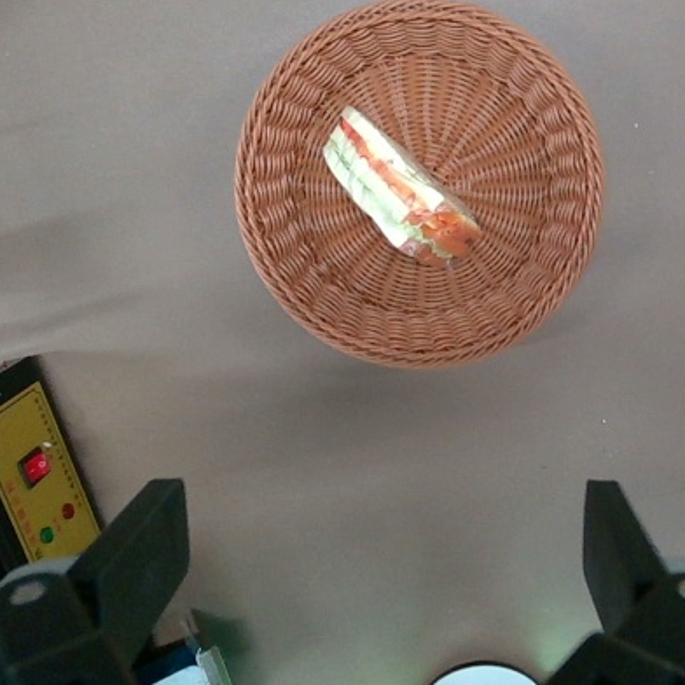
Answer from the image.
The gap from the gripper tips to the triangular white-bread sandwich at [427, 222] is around 320 millimetres.
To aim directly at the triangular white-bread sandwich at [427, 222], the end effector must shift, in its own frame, up.
